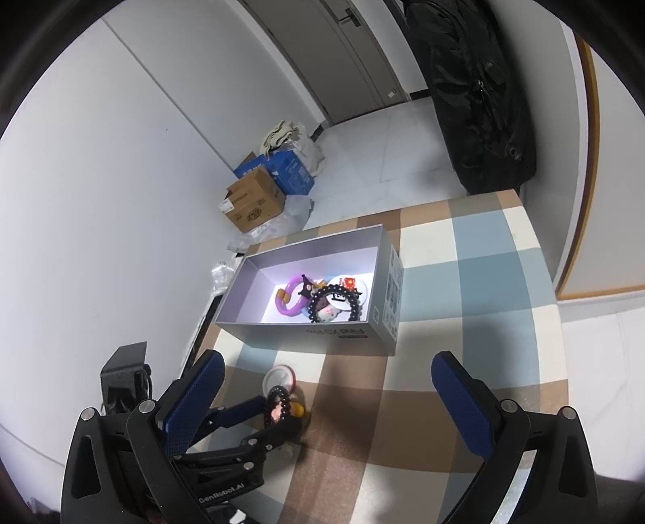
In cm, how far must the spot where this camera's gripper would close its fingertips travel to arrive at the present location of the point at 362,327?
4.3

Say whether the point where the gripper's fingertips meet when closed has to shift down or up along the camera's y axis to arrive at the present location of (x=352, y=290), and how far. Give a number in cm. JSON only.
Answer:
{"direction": "up", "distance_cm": 2.6}

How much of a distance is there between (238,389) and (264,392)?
0.154 ft

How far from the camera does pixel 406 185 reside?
3.460 ft

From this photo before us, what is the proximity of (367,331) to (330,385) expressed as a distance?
7.7 cm

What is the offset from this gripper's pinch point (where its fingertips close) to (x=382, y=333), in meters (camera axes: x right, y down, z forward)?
(0.039, 0.003, 0.051)

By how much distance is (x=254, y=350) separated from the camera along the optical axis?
0.945 ft

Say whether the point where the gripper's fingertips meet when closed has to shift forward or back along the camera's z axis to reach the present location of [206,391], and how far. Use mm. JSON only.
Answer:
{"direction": "back", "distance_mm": 47}

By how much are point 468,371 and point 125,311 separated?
1.107 metres

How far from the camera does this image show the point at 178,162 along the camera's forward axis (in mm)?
972

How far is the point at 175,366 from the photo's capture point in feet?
3.006

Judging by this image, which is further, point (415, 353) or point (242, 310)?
point (242, 310)

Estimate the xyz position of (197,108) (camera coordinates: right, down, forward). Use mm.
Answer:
(-766, -996, 1035)

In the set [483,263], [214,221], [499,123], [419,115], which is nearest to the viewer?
[483,263]

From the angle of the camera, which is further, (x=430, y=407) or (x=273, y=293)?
(x=273, y=293)

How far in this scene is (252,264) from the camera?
31.0cm

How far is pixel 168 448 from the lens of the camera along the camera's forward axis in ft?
0.171

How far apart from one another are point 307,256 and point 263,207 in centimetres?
97.6

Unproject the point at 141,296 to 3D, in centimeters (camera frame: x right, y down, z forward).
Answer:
(-78.5, 6.6, 82.3)

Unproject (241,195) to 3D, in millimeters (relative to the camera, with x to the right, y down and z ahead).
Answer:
(-420, -407, 1092)

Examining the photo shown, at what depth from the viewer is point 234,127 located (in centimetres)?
129.2

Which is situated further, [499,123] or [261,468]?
[499,123]

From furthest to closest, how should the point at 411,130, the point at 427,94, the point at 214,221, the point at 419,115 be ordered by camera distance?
1. the point at 427,94
2. the point at 419,115
3. the point at 411,130
4. the point at 214,221

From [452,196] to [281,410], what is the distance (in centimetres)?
96.6

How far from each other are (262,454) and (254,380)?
119 mm

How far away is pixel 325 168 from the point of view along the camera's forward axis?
1581 millimetres

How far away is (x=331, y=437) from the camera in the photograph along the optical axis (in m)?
0.179
